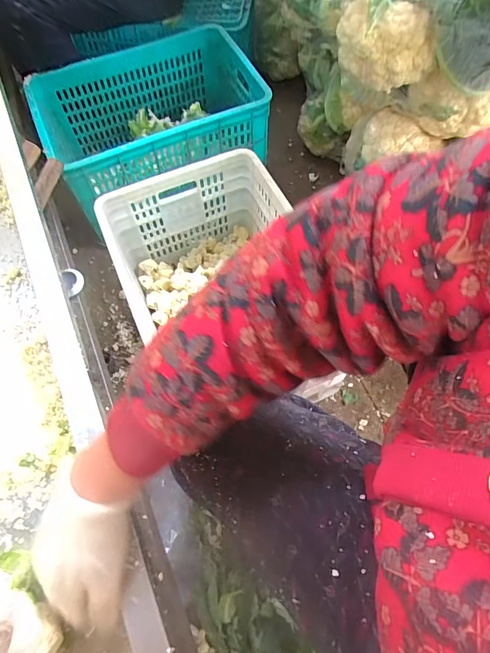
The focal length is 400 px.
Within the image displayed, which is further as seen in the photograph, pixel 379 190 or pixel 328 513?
pixel 328 513

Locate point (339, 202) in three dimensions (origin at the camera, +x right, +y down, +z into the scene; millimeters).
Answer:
(56, -74, 239)

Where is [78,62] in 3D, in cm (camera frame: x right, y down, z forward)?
(-40.4, -64.0, 97.2)

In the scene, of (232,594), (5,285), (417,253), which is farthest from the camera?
(232,594)

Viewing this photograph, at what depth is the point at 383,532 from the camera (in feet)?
0.708

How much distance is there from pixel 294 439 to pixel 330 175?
1.015 meters

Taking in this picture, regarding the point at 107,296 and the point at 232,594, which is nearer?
the point at 232,594

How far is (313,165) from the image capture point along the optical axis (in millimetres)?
1202

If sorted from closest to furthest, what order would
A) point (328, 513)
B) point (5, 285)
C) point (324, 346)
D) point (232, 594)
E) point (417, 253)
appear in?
point (417, 253), point (324, 346), point (328, 513), point (5, 285), point (232, 594)

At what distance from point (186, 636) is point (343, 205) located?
22.69 inches

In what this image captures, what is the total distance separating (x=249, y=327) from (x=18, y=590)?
32.8 cm

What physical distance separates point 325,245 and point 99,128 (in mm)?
1124

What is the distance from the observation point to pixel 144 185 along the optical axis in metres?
0.820

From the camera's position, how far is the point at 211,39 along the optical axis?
1.042m

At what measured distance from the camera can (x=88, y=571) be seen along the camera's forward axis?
0.325 m

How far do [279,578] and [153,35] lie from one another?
1.286 m

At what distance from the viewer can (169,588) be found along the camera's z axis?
1.810ft

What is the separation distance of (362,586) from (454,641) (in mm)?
180

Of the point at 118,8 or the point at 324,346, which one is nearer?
the point at 324,346

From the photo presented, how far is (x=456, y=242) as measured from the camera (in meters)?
0.187

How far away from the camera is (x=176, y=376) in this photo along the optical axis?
0.281 m

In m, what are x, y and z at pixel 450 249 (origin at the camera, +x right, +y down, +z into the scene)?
(0.097, -0.036, 0.190)

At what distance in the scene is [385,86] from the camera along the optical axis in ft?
2.320
